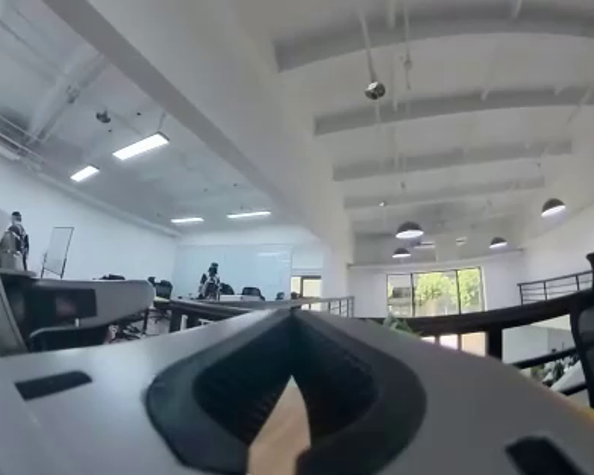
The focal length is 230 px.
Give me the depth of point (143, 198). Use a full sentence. Along the camera's viewing axis, point (143, 198) is 5.56 m out.
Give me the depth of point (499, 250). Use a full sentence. Along the camera's viewing axis, point (499, 250) is 5.28 m out.
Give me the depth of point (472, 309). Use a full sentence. Along the camera's viewing axis, point (472, 309) is 5.34 m out.
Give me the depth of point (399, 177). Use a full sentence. Along the camera's viewing axis, point (399, 177) is 4.57 m out.
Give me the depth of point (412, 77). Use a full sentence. Along the camera's viewing axis, point (412, 77) is 2.34 m out.
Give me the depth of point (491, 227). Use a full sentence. Along the camera's viewing axis, point (491, 227) is 5.42 m out.
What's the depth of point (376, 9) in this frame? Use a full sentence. From the look of it, point (376, 9) is 1.50 m from the camera.
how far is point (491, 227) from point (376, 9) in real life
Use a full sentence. The distance separating point (376, 9) and point (491, 227) is roughly 6.48 m.
